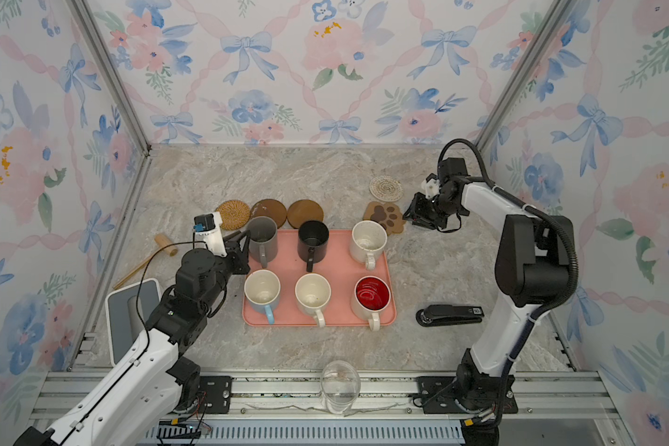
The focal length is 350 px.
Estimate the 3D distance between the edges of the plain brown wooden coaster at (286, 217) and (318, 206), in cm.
10.3
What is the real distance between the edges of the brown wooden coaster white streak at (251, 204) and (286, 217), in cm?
11.3
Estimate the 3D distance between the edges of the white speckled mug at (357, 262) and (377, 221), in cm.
12.1
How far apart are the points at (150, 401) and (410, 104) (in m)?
1.034
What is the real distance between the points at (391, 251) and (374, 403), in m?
0.379
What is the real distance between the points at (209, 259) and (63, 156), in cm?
50.6
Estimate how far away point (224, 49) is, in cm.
99.0
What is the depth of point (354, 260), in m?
0.939
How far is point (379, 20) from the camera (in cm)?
93.3
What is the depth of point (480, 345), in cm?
65.6
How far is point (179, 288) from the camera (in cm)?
59.6
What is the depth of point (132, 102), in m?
1.113
